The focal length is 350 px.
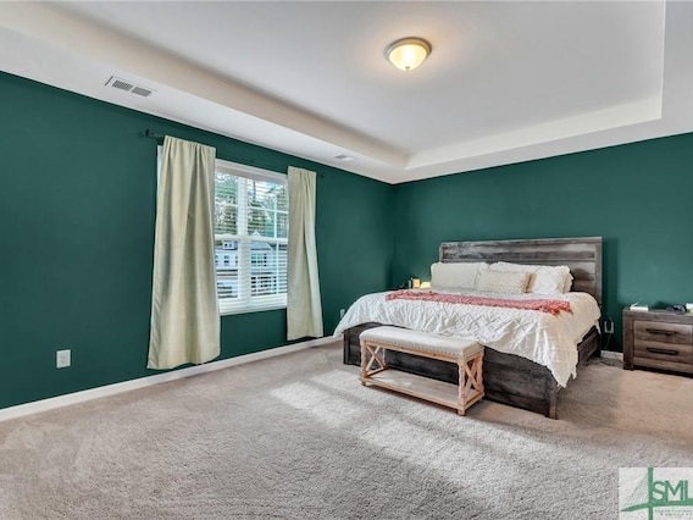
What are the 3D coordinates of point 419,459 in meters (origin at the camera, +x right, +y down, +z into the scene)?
(0.41, 1.12, 1.96)

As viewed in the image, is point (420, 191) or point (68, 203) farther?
point (420, 191)

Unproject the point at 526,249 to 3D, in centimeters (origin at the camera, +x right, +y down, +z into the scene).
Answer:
(233, -14, 449)

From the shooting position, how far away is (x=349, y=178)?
16.9ft

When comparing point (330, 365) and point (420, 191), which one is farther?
point (420, 191)

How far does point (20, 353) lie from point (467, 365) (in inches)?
128

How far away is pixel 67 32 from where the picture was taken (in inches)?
86.7

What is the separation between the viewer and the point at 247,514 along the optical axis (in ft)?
5.12

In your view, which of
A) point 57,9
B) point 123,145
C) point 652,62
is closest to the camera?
point 57,9

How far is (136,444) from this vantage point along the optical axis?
214 cm

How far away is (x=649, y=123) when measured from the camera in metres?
3.24

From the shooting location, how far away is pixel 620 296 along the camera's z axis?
390 cm

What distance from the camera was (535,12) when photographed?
2.06 metres

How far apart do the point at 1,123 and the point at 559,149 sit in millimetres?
5112

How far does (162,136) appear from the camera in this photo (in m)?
3.25

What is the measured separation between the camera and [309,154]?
4303mm

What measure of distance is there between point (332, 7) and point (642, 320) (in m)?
3.85

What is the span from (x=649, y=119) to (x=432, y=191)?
2.74 m

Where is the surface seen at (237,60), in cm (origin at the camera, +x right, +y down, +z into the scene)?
(-80, -147, 261)

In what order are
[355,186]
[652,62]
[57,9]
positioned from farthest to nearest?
[355,186] > [652,62] > [57,9]

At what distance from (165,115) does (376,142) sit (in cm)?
234

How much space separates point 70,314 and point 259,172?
2222 mm

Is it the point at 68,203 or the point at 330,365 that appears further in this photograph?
the point at 330,365
